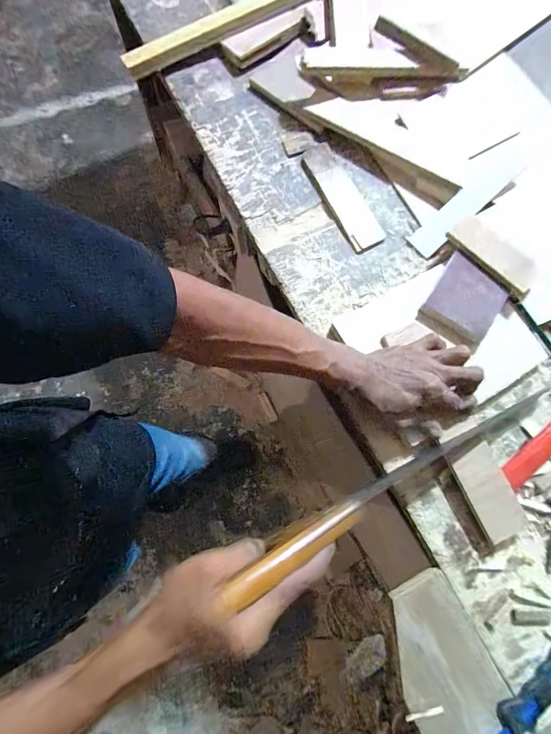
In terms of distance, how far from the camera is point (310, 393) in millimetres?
1249

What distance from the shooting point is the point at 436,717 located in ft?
1.15

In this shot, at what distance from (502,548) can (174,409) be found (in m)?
1.08

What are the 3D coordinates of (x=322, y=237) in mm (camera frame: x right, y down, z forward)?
(65, -179, 478)

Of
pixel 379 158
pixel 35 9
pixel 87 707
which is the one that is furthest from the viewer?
pixel 35 9

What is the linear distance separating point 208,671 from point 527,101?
1.57 m

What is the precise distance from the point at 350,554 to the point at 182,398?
2.571 ft

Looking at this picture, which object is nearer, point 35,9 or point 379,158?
point 379,158

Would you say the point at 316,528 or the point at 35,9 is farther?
the point at 35,9

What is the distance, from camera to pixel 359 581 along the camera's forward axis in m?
1.11

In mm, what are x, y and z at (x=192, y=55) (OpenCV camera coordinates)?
(-128, -481, 537)

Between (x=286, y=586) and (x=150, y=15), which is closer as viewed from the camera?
(x=286, y=586)

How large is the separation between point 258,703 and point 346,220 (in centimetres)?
135.9

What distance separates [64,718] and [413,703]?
319 mm

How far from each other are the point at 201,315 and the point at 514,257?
42.6cm

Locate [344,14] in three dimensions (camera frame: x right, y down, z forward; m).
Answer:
(0.102, -0.525, 0.517)

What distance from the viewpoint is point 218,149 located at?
511 millimetres

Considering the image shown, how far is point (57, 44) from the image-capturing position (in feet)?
6.13

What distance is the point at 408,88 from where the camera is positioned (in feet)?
1.68

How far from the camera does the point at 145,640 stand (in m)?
0.25

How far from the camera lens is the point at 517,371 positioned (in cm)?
42.4

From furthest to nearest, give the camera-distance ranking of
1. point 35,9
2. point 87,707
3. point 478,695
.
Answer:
point 35,9 → point 478,695 → point 87,707

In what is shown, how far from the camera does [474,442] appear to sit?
0.40 meters
